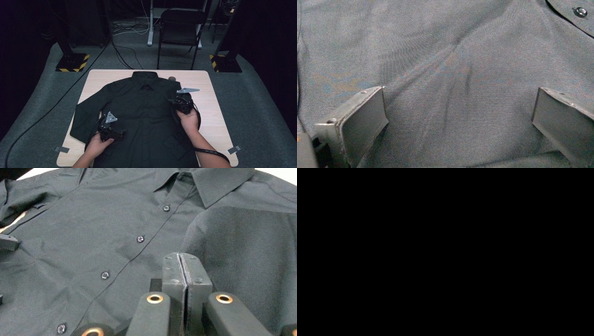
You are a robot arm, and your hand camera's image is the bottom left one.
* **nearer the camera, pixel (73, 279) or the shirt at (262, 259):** shirt at (262, 259)
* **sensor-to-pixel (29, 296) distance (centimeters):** 25.5
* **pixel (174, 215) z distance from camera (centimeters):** 27.9
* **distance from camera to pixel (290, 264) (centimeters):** 19.7
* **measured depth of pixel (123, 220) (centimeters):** 29.8
